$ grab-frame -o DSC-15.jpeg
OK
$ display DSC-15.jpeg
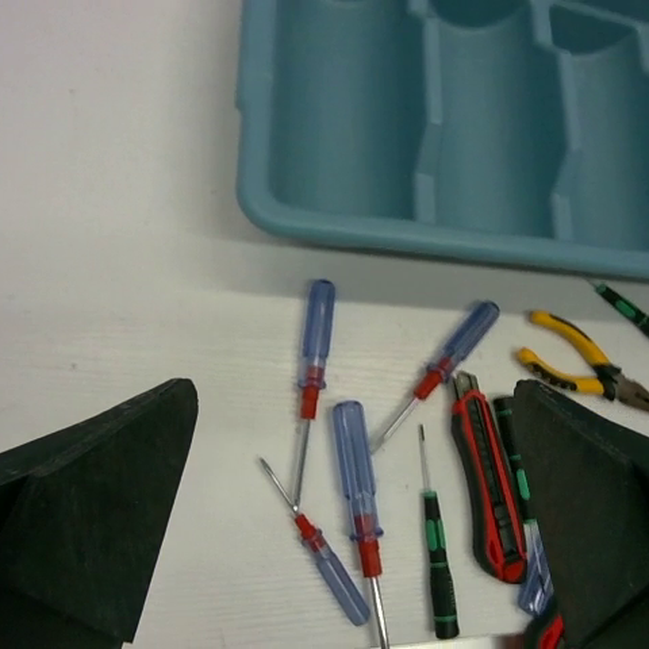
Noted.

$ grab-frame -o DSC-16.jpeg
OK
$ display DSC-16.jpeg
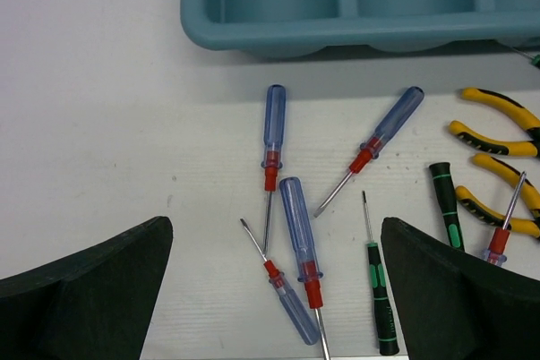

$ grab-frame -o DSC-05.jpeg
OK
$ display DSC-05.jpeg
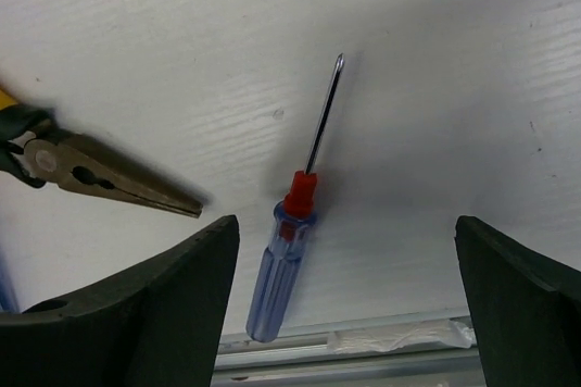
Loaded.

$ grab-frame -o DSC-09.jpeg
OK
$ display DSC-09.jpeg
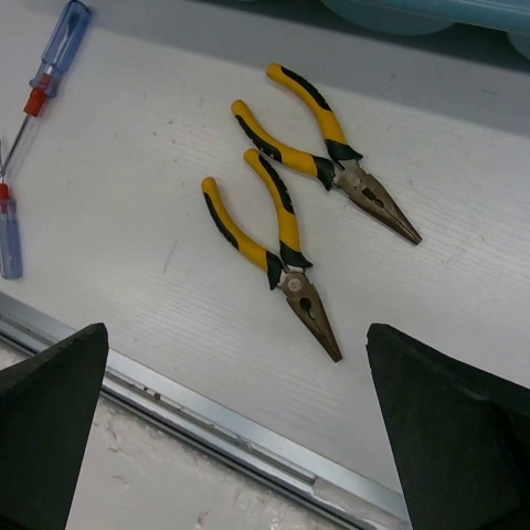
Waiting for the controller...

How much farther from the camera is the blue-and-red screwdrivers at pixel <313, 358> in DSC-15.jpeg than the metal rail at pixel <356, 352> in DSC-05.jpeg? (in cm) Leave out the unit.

18.3

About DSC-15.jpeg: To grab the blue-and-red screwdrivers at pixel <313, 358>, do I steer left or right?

left

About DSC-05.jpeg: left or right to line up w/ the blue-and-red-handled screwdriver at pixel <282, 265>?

left

